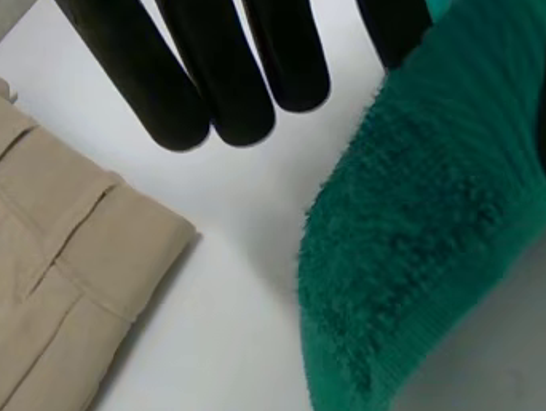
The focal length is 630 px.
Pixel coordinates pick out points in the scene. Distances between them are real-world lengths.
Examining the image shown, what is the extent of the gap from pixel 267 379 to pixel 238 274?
38 mm

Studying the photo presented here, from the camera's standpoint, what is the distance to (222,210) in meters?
0.222

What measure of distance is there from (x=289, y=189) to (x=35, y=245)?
4.36 inches

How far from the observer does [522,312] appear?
0.133 metres

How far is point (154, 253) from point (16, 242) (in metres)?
0.088

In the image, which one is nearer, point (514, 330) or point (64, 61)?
point (514, 330)

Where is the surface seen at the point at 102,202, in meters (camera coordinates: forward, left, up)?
(0.238, 0.061, 0.001)

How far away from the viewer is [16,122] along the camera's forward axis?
0.339 meters

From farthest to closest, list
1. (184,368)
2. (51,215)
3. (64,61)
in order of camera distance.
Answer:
1. (64,61)
2. (51,215)
3. (184,368)

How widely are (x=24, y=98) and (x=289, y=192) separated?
0.271 m

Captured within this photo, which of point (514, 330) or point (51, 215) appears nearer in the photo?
point (514, 330)

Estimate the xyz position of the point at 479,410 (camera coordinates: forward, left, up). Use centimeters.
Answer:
(12.9, -4.3, -4.3)

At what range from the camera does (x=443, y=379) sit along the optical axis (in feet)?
0.449

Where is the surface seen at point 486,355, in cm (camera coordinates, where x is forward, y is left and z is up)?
(13.3, -4.6, -3.3)

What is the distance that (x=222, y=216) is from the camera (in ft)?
0.720

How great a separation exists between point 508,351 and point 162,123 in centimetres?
8.8

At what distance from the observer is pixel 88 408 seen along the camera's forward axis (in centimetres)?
20.7

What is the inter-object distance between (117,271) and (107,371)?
3.2 centimetres

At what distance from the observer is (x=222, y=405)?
177 mm

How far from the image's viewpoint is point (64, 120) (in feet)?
1.148

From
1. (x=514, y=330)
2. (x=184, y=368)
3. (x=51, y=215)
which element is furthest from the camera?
(x=51, y=215)

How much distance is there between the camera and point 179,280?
0.701 ft
